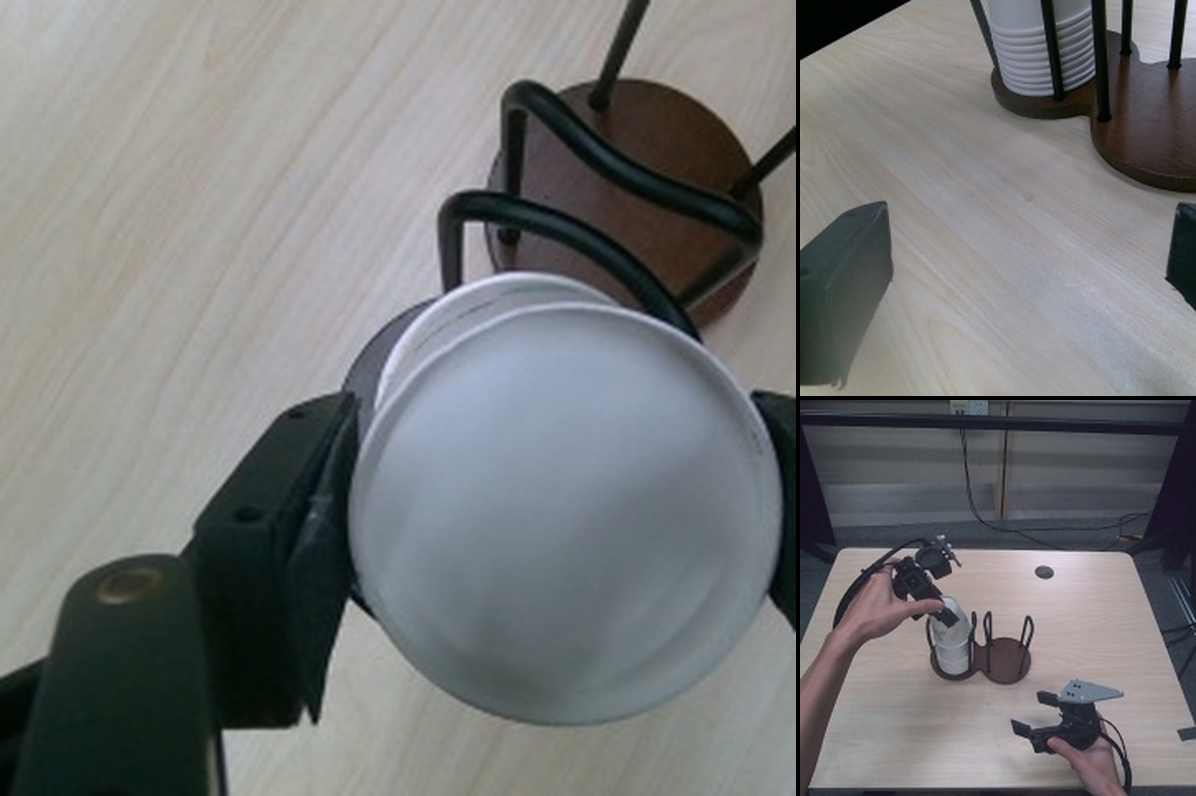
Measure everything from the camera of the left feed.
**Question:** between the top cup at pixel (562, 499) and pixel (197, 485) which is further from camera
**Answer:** pixel (197, 485)

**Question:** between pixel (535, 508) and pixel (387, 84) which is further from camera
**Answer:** pixel (387, 84)

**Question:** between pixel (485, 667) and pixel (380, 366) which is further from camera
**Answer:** pixel (380, 366)

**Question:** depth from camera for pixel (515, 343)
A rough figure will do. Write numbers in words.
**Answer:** eight centimetres

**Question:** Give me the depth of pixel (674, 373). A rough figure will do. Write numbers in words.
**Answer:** eight centimetres

